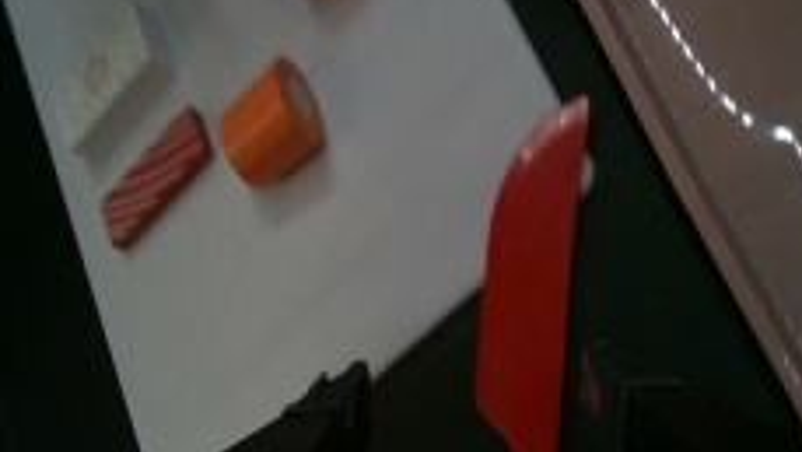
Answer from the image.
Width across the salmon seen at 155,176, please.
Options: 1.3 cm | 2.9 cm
2.9 cm
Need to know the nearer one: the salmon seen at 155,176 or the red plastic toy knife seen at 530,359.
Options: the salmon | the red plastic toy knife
the red plastic toy knife
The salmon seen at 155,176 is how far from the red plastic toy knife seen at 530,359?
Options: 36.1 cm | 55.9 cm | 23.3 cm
23.3 cm
